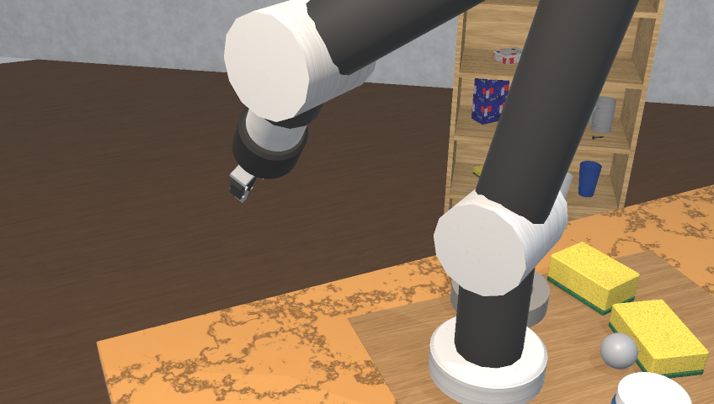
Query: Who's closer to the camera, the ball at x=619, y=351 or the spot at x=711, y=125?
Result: ball at x=619, y=351
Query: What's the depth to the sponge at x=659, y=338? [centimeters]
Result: 78
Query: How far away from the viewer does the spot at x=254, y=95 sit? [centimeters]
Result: 62
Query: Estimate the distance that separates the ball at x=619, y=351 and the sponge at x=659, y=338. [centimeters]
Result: 5
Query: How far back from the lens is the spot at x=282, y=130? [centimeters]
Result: 70
